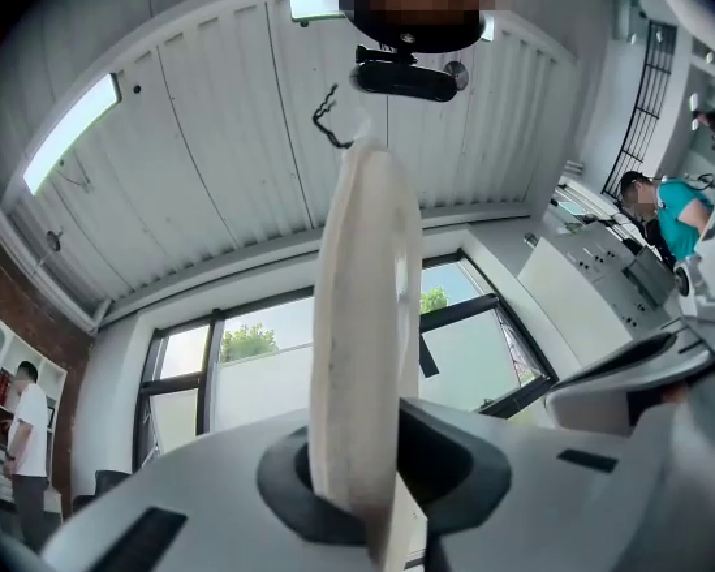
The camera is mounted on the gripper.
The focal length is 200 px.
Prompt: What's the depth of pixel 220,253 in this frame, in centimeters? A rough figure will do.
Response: 170 cm

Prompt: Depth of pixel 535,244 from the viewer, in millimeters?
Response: 1085 mm

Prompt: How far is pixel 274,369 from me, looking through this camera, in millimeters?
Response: 1414 mm

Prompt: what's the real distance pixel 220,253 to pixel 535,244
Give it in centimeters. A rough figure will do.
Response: 266 cm

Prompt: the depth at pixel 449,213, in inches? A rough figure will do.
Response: 71 in

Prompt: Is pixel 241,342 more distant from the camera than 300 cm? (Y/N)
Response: N

